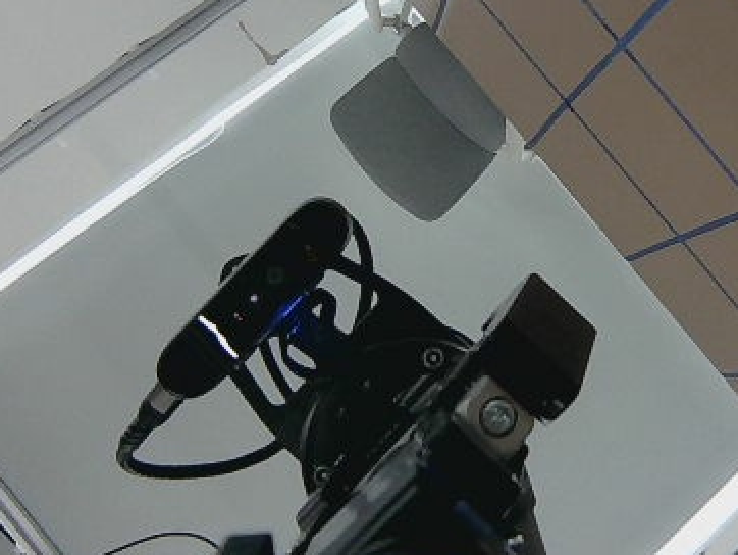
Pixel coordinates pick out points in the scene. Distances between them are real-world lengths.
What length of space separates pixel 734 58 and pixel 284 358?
677 millimetres

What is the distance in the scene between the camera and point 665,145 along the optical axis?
1094 mm

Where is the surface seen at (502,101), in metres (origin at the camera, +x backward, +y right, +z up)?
(-1.452, 0.207, 0.275)

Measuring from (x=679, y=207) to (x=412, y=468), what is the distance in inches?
42.05

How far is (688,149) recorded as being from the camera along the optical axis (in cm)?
105.2

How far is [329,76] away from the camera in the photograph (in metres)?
2.671

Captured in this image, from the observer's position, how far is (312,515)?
27.8 cm

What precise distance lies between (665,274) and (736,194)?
14.19 inches

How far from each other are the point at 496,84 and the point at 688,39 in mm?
548

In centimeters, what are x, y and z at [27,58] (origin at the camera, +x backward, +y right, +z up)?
(-264.9, -91.4, 59.4)

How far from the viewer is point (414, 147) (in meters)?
2.364

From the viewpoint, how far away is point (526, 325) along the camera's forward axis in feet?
0.792

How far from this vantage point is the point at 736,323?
4.215 ft

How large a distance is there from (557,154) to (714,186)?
380mm

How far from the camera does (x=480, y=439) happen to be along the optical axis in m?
0.213

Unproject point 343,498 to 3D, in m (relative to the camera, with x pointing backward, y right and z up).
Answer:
(-0.261, -0.006, -0.059)

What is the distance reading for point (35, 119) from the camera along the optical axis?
4.642 ft
